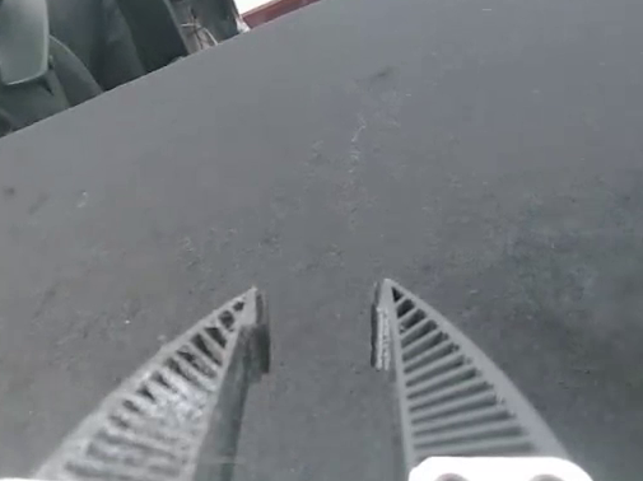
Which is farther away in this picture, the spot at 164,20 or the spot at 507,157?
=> The spot at 164,20, it's more distant.
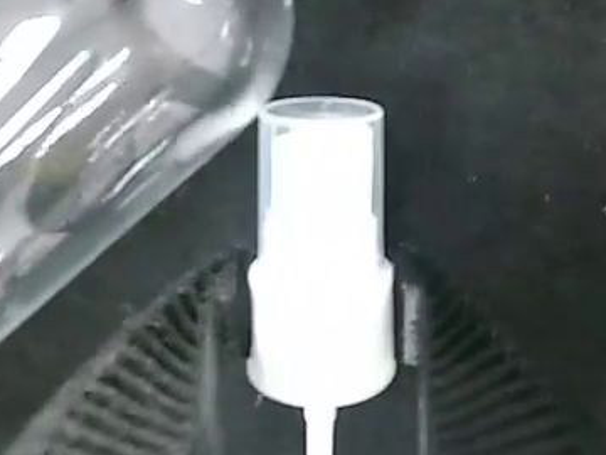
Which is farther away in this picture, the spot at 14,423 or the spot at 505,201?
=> The spot at 14,423, it's more distant.
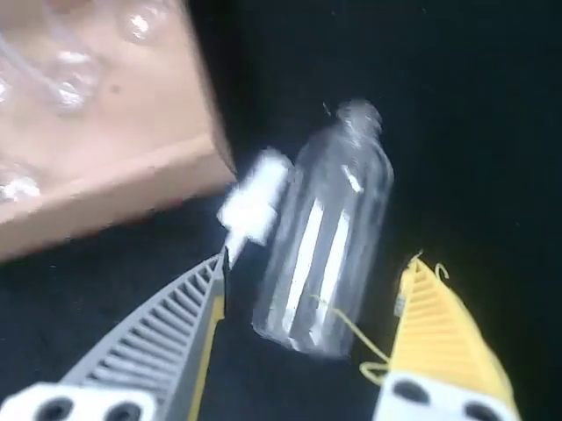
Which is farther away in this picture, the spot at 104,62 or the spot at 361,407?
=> The spot at 104,62, it's more distant.
